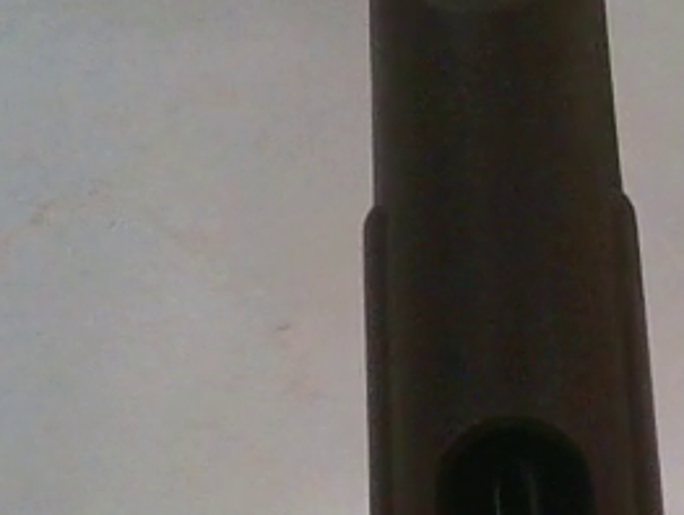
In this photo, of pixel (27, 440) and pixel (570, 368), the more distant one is pixel (27, 440).
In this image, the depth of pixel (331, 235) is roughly 176 mm.
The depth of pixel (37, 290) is 180 mm.
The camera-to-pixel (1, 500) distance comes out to 190 mm.
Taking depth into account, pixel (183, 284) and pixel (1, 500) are 52 mm apart.
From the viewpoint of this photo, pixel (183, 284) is 179 mm away.
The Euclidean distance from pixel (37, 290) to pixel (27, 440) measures 28 mm.
